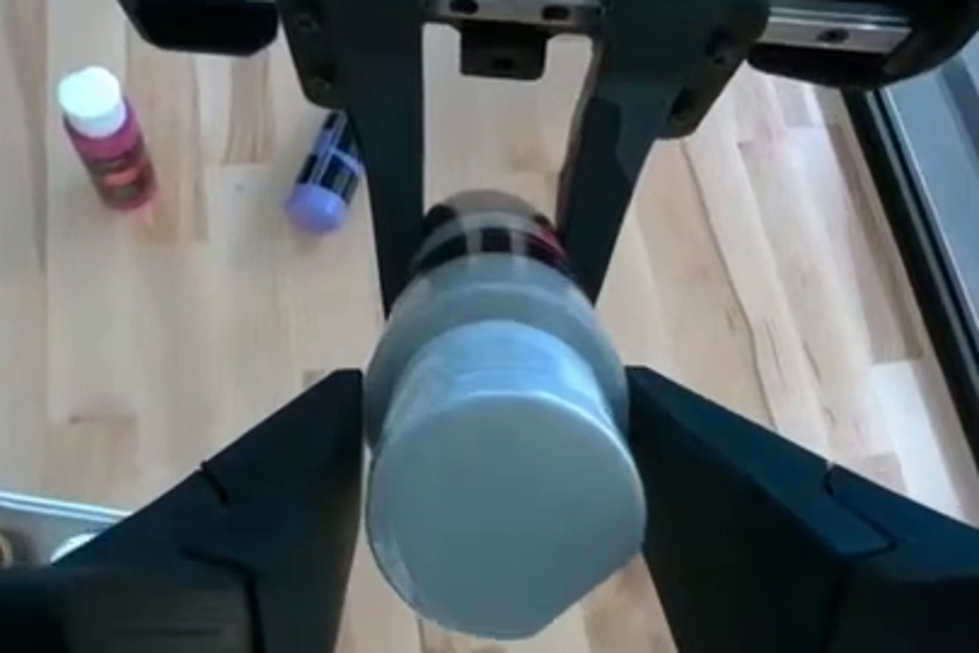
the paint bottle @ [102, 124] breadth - 0.032 m.
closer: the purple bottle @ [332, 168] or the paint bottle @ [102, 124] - The paint bottle.
